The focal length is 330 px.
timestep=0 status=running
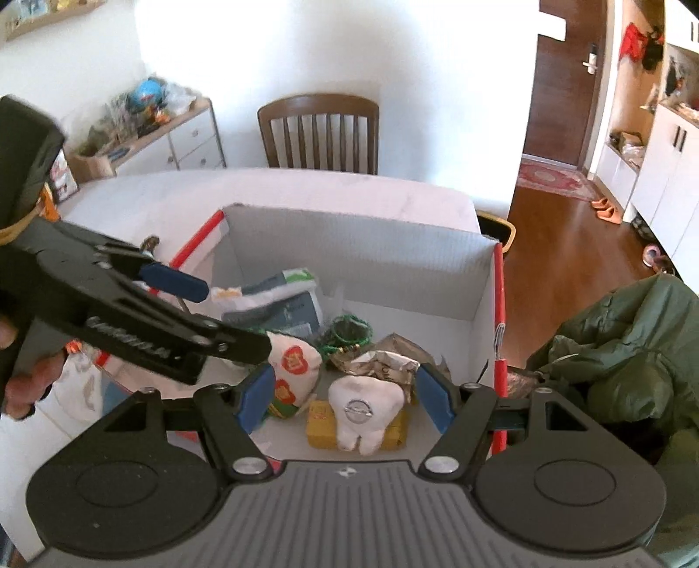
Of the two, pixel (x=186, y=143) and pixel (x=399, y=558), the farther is pixel (x=186, y=143).
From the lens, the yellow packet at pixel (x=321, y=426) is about 9.1 inches away.
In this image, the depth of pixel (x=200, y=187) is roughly 23.5 inches.
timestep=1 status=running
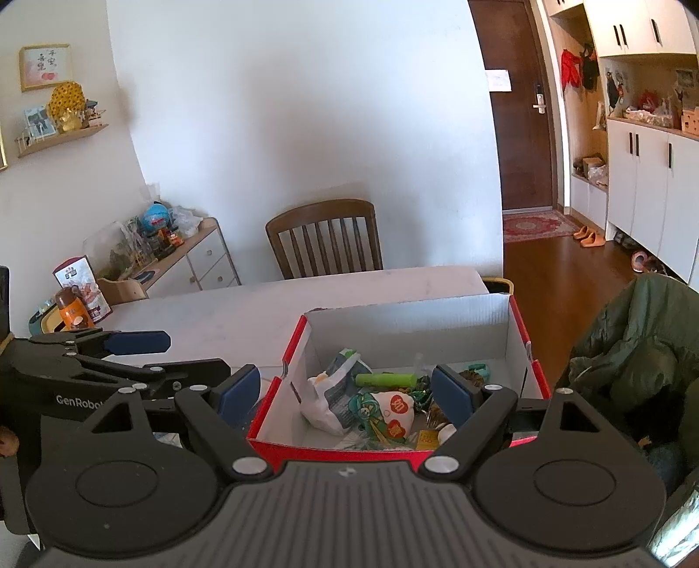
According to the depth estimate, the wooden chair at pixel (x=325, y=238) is 52.6 inches from the camera.
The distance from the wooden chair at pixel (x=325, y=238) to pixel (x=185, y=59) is 41.7 inches.
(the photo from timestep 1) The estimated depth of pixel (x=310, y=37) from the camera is 38.5 inches.
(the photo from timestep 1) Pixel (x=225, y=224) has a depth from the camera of 57.0 inches.
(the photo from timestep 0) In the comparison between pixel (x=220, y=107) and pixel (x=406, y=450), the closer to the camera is pixel (x=406, y=450).
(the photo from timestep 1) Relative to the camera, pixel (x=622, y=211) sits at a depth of 64.1 inches.
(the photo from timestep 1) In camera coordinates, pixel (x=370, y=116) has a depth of 44.7 inches.
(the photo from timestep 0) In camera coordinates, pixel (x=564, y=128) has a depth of 80.4 inches.
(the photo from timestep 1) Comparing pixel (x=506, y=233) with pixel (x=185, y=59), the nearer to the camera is pixel (x=185, y=59).
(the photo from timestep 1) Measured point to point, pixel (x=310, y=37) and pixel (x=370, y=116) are 16.3 inches apart.
